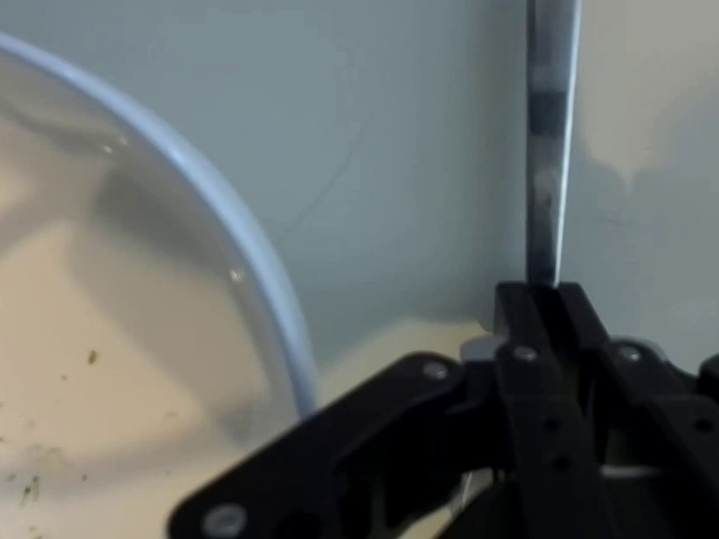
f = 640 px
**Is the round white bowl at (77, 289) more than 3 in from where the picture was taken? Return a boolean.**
True

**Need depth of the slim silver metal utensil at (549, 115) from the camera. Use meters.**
Approx. 0.152 m.

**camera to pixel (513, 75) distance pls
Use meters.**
Approx. 0.161 m.

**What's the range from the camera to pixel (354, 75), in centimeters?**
Approx. 16.9 cm.

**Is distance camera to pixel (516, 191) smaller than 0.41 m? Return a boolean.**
True

